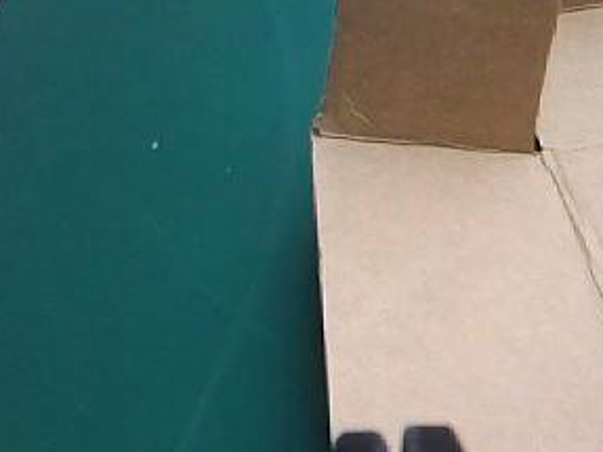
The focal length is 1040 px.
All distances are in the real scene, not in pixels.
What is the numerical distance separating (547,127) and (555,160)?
21 mm

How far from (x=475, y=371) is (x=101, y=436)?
0.426 ft

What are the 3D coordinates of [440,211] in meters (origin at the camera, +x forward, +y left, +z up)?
(0.392, -0.053, 0.006)

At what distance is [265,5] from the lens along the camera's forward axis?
1.926 ft

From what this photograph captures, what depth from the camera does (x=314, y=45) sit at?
0.54 meters

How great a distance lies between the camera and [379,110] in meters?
0.41

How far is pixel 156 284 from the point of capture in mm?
419

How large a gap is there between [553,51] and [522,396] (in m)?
0.22

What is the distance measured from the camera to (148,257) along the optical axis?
43.3 cm

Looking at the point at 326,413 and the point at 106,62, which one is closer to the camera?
the point at 326,413

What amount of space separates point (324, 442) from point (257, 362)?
0.05m

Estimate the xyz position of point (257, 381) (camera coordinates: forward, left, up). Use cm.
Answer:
(36.7, 1.5, -5.5)

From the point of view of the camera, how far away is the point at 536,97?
0.40m

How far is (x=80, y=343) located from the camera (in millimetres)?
401

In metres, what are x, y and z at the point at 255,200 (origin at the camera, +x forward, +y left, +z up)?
(0.449, 0.020, 0.011)

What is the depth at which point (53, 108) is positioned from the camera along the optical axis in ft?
1.78

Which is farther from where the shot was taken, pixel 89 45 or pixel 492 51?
pixel 89 45

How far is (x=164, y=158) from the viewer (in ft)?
1.60

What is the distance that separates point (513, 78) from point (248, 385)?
0.15m

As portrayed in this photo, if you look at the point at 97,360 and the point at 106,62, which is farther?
the point at 106,62

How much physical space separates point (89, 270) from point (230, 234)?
0.06 meters
